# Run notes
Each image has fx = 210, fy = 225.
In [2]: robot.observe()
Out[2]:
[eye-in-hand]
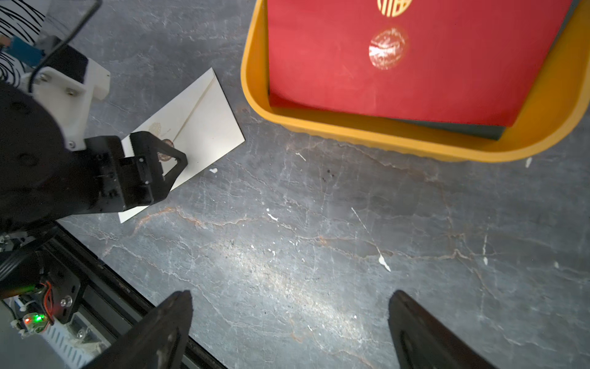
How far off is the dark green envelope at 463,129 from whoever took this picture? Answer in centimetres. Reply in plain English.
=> Close to 18.4 centimetres.
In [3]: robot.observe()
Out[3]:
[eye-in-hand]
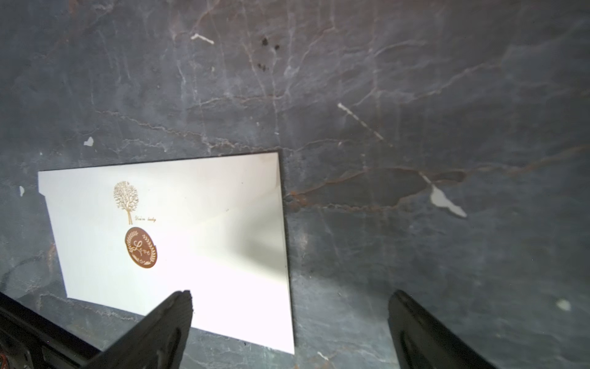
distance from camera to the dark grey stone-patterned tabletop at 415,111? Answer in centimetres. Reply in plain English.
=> Roughly 8.3 centimetres from the viewpoint.
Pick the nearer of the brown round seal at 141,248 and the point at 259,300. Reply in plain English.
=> It looks like the point at 259,300 is nearer.
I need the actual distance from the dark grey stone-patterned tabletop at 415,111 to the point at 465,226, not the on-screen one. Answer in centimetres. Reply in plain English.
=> Best guess: 4.9 centimetres.
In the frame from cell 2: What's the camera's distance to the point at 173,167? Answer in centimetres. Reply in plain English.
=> Depth: 24.6 centimetres.
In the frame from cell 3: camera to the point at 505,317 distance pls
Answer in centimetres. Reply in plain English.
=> That's 8.6 centimetres.
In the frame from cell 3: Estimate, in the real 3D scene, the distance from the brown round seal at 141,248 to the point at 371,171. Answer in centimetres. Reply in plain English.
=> Around 16.5 centimetres, point to point.
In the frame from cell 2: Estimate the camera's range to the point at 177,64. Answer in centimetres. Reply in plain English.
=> The depth is 30.0 centimetres.
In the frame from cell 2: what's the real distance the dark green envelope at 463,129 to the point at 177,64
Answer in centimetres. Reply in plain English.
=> It comes to 35.9 centimetres.
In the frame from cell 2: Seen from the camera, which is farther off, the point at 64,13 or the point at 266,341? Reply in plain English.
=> It's the point at 64,13.
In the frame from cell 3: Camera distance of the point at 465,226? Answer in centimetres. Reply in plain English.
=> 8.5 centimetres or so.
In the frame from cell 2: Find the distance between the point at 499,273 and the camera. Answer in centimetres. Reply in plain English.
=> Around 18.2 centimetres.
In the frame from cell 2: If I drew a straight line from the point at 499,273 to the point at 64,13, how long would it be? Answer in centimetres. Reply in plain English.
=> That's roughly 73.6 centimetres.
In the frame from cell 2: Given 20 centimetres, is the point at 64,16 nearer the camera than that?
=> no
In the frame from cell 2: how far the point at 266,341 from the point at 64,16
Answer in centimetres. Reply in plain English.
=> The distance is about 61.7 centimetres.
